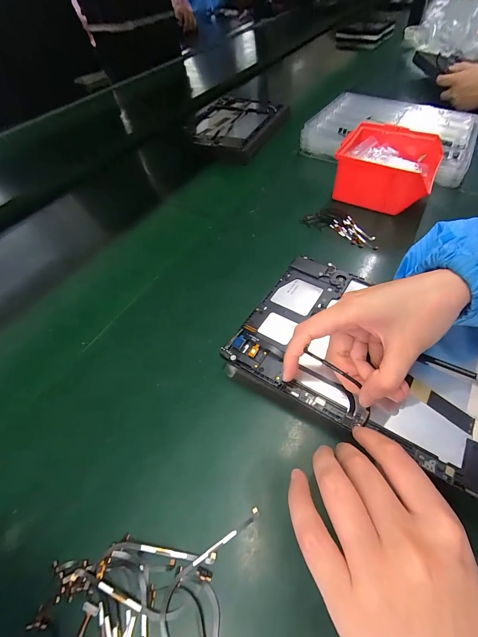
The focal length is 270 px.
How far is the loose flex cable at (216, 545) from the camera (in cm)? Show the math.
Edge pixels: (179, 579), (258, 510)
Real size ≈ 7.3 cm
Apparent size = √((258 − 179)² + (579 − 510)²) = 105 px
Distance from the camera = focal length × real size / apparent size = 270 × 7.3 / 105 = 18.8 cm
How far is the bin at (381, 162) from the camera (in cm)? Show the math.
Edge pixels: (335, 156), (434, 180)
Real size ≈ 15.2 cm
Apparent size = √((434 − 335)² + (180 − 156)²) = 102 px
Distance from the camera = focal length × real size / apparent size = 270 × 15.2 / 102 = 40.2 cm
